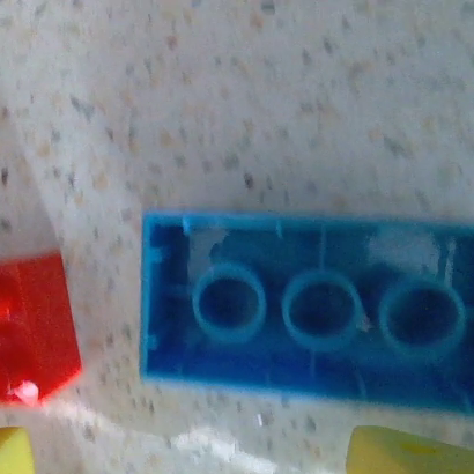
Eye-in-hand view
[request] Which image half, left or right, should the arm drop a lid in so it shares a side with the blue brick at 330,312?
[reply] right
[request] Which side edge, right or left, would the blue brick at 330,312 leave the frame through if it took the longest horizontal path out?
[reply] left
